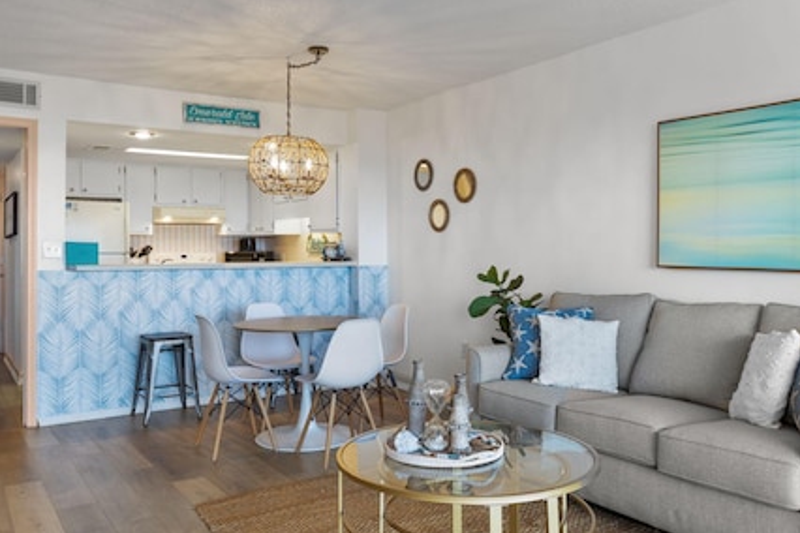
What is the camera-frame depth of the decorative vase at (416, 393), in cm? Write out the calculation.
Edge pixels: (418, 359), (416, 436)
Real span across the view: about 28.9 cm
Span in the image = sqrt((418 - 416)^2 + (436 - 359)^2) = 77 px
Focal length: about 710 px
Depth = focal length * real span / span in the image = 710 * 28.9 / 77 = 266.5 cm
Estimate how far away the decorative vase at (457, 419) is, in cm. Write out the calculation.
Edge pixels: (460, 373), (459, 454)
Real span across the view: about 27.9 cm
Span in the image = sqrt((460 - 459)^2 + (454 - 373)^2) = 81 px
Depth = focal length * real span / span in the image = 710 * 27.9 / 81 = 244.6 cm
